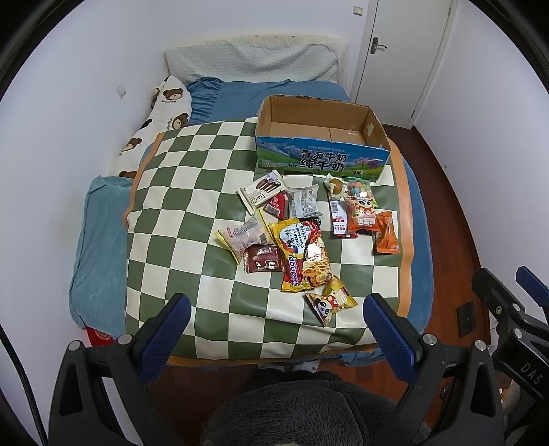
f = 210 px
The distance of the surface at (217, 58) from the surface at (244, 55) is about 21.2 cm.
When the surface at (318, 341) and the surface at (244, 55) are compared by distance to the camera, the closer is the surface at (318, 341).
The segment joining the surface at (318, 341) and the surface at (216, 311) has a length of 23.0 cm.
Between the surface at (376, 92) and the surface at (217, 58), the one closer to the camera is the surface at (217, 58).
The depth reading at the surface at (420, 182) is 154.9 cm.
